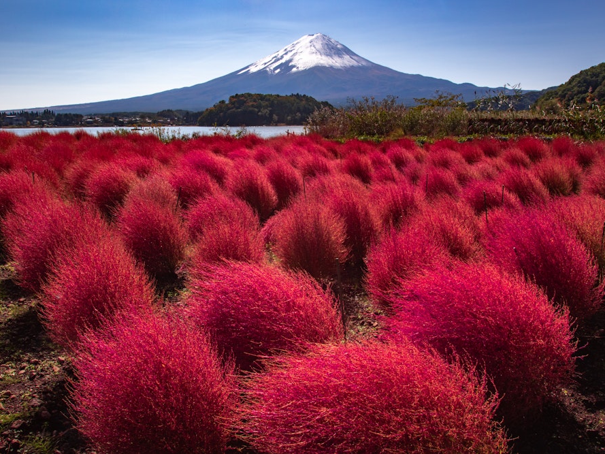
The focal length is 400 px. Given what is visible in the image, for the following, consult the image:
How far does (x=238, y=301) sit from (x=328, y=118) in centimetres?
1594

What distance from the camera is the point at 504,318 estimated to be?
1.82m

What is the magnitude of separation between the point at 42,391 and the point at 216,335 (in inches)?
38.2

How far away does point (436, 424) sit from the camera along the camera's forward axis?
1.23m

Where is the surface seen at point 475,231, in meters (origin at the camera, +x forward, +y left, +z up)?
(3.73, -1.60, -0.04)

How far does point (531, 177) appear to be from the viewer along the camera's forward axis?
5187mm

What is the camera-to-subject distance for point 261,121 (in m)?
30.7

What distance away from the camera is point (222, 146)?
10237 millimetres

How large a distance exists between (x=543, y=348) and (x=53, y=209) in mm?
3784

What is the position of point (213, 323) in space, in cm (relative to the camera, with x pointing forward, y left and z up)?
(206, 46, -50)

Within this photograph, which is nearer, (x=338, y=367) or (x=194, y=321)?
(x=338, y=367)

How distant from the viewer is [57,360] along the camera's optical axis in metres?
2.35

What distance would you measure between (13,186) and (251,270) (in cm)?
429

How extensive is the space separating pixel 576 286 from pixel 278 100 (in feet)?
111

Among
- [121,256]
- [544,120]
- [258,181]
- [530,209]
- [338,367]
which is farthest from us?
[544,120]

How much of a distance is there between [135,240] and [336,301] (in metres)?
2.03

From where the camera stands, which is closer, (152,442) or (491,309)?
(152,442)

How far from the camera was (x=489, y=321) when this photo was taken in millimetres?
1819

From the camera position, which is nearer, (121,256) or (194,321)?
(194,321)

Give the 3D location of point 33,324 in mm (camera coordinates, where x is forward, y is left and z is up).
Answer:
(2744, 1875, -676)

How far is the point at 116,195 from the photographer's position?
5.43 metres

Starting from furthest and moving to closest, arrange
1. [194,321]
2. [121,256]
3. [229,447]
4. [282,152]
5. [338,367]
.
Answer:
[282,152] → [121,256] → [194,321] → [229,447] → [338,367]

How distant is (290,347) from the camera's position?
191cm
